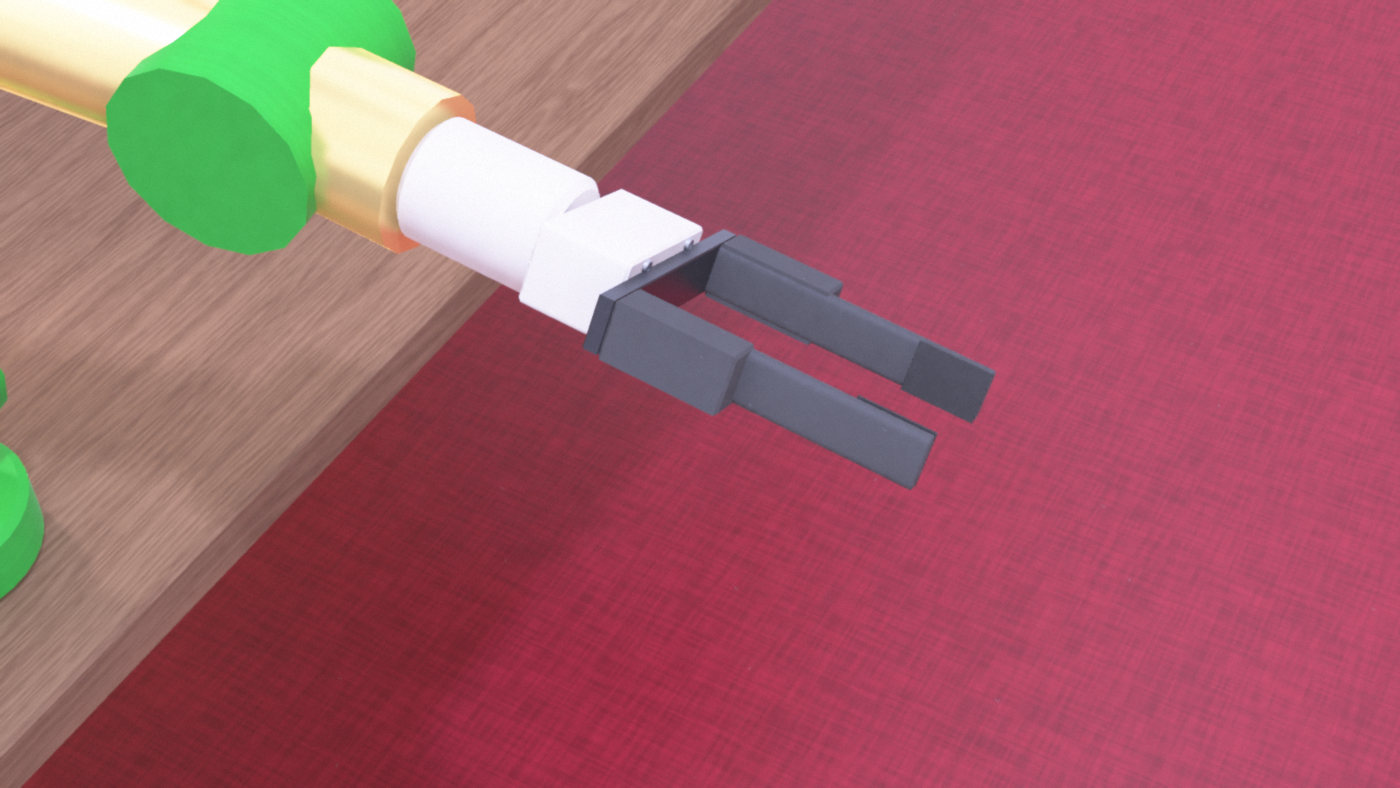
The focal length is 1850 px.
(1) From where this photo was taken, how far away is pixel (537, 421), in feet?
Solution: 6.2
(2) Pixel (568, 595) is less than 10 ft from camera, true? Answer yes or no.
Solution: Yes.
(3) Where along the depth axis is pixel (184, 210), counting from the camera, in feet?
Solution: 2.1
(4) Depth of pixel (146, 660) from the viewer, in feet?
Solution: 5.5
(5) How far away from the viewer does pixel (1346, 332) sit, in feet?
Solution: 6.5
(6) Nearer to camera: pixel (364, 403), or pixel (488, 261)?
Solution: pixel (488, 261)
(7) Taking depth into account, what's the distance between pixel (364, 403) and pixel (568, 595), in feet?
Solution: 2.6
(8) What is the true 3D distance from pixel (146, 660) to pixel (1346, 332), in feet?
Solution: 4.1
